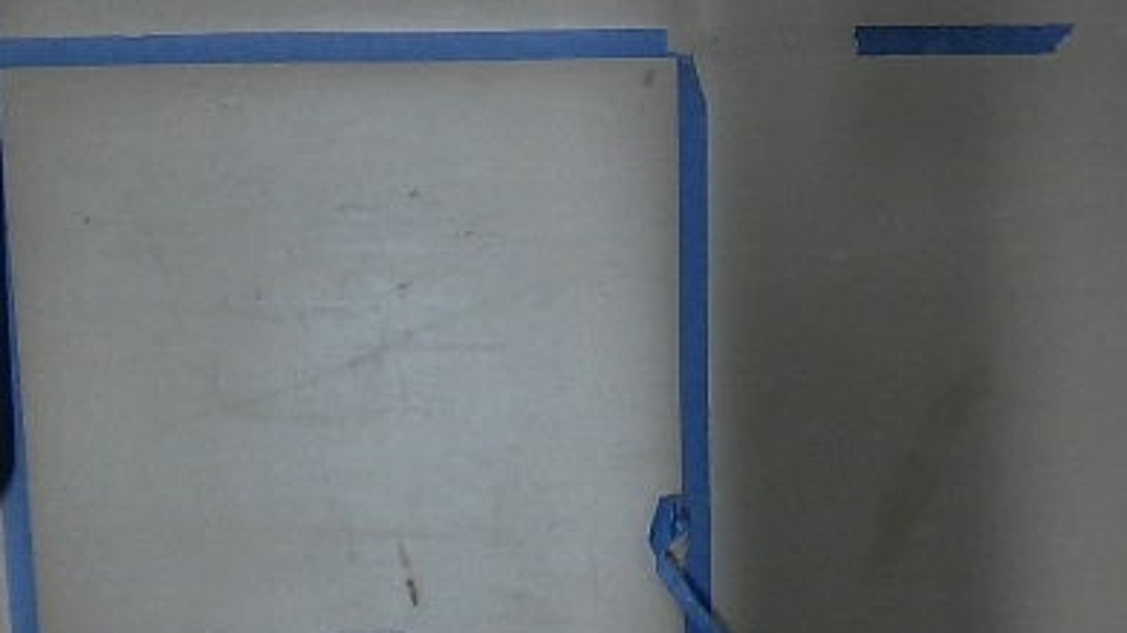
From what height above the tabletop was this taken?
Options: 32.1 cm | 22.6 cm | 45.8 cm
45.8 cm
